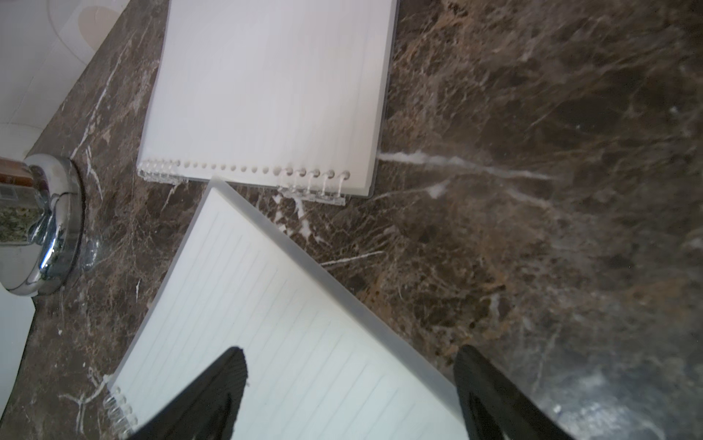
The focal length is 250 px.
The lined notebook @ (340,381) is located 48mm from the end effector's fingertips.
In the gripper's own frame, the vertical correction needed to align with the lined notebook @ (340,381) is 44mm down.
